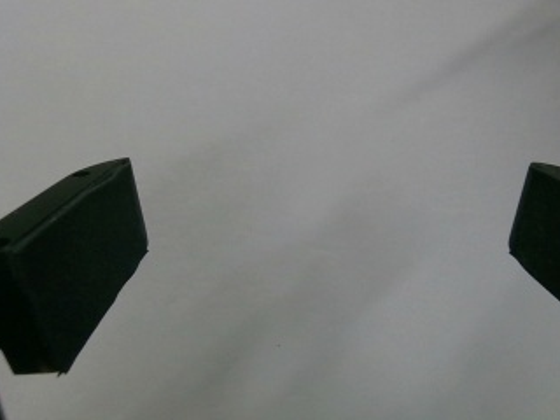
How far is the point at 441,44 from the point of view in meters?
0.241

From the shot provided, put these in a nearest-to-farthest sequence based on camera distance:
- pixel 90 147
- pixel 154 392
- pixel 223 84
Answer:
pixel 154 392 → pixel 90 147 → pixel 223 84

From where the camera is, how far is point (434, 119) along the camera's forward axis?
8.35 inches

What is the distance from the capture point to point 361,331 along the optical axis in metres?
0.159

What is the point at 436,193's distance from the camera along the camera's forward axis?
0.623ft

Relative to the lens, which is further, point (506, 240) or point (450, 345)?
point (506, 240)

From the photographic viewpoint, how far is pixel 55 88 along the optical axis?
0.221 meters

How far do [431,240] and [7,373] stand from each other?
0.185 meters

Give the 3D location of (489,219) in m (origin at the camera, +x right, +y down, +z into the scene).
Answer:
(0.105, 0.005, 0.183)

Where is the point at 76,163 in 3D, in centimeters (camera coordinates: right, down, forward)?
(-10.2, -2.3, 19.8)

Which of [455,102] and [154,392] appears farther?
[455,102]

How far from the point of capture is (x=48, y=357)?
0.064 meters

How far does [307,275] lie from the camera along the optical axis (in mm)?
170

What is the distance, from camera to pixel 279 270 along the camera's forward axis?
0.172 metres

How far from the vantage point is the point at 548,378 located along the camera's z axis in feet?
0.491

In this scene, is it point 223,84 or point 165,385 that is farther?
point 223,84

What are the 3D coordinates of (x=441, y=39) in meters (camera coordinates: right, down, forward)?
(0.107, -0.113, 0.243)

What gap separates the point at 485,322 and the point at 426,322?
0.027 m

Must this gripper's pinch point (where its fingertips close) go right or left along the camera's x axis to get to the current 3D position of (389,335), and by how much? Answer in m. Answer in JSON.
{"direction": "right", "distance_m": 0.034}

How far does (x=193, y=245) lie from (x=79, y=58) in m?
0.142

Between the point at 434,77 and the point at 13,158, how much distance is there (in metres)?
0.237

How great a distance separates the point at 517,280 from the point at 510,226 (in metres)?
0.028

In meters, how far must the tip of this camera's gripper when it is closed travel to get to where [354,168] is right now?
0.095

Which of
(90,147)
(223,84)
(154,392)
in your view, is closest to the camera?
(154,392)

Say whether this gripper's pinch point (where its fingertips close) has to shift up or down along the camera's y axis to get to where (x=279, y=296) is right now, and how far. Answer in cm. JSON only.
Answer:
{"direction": "down", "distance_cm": 4.2}

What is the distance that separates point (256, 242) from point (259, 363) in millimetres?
53

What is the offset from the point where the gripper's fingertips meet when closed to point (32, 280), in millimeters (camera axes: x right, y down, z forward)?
(-50, 15, -46)
